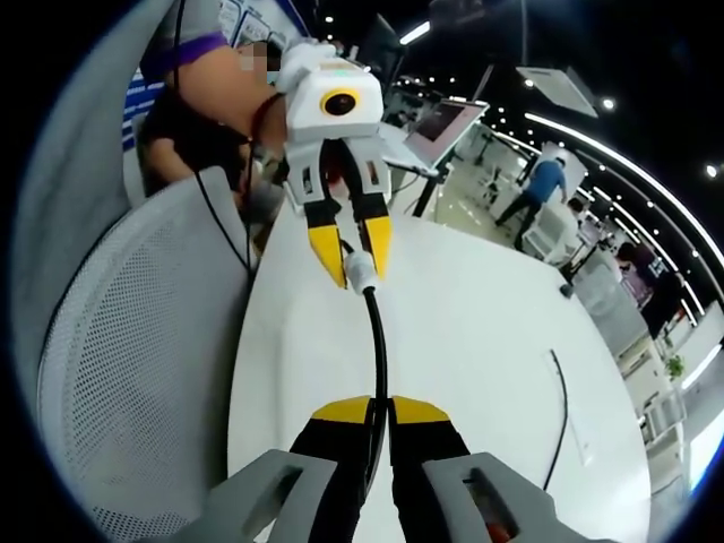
Between the spot at [257, 363] and the spot at [330, 296], the nearer to the camera turns out to be the spot at [257, 363].
Between the spot at [510, 147] and the spot at [294, 139], the nearer to the camera turns out to be the spot at [294, 139].
Between the spot at [411, 282] and the spot at [552, 210], the nearer to the camera turns out to be the spot at [411, 282].
Looking through the camera, the spot at [372, 365] is about 11.5 inches away.
